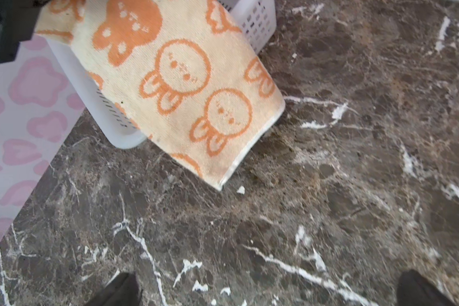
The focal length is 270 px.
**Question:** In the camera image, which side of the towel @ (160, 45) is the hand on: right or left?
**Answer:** Right.

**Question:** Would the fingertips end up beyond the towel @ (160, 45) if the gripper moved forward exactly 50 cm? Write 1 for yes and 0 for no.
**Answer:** 1

